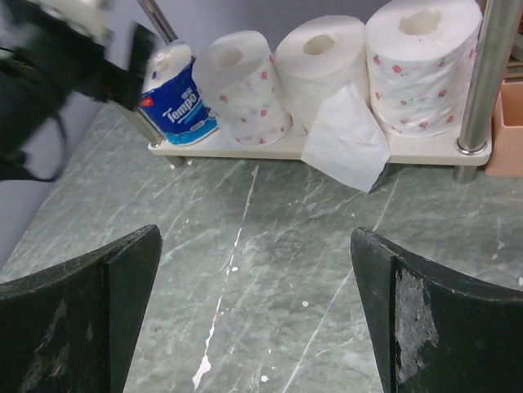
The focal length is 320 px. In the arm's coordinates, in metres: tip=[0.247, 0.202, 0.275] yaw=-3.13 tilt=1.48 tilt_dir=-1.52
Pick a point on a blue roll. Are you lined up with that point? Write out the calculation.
Blue roll: pixel (176, 97)
Where the gripper would land if lowered vertically: (353, 334)
Offset right in the image ≈ -0.176 m
Offset up in the image ≈ 0.285 m
Image right, in the arm's axes = (cos(yaw), sin(yaw)) = (cos(-3.13), sin(-3.13)) = (-1.000, -0.012)
Image up, in the arm's axes = (-sin(yaw), cos(yaw)) = (0.012, -1.000)
Move = offset right × image right + offset up × image up = -0.176 × (-1.000, -0.012) + 0.285 × (0.012, -1.000) = (0.179, -0.283) m
Target = tip + move = (0.247, 0.202) + (0.179, -0.283) = (0.426, -0.081) m
Distance to move = √(0.179² + (-0.283)²) = 0.335 m
Lined up (within 0.02 m)? 0.335 ≥ 0.02, so no
